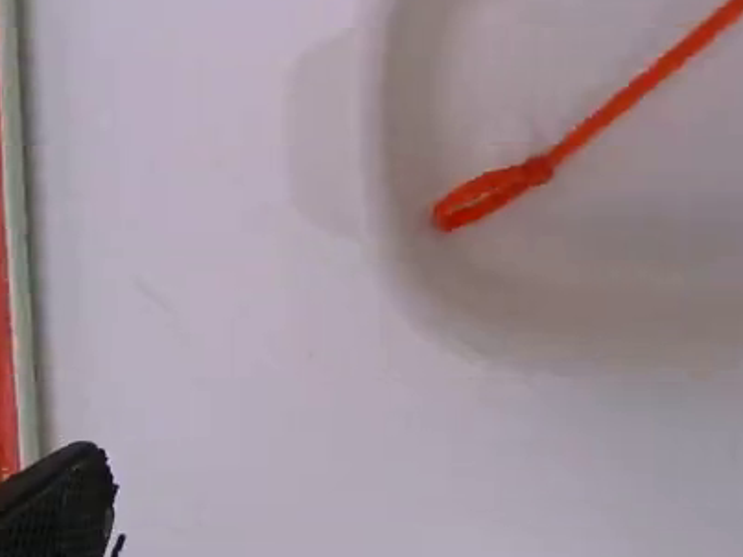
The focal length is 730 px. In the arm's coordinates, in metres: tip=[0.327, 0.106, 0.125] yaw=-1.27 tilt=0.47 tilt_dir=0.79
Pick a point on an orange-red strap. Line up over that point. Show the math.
Orange-red strap: at (485, 194)
Where the gripper would land: (569, 296)
Offset right in the image: about -0.029 m
Offset up in the image: about 0.035 m
Image right, in the arm's axes = (cos(yaw), sin(yaw)) = (cos(-1.27), sin(-1.27)) = (0.296, -0.955)
Image up, in the arm's axes = (-sin(yaw), cos(yaw)) = (0.955, 0.296)
Move = offset right * image right + offset up * image up = -0.029 * (0.296, -0.955) + 0.035 * (0.955, 0.296) = (0.025, 0.038) m
Target = tip + move = (0.327, 0.106) + (0.025, 0.038) = (0.352, 0.144) m
Distance to move = sqrt(0.025^2 + 0.038^2) = 0.045 m
Lined up before moving (within 0.02 m)? 0.045 >= 0.02, so no
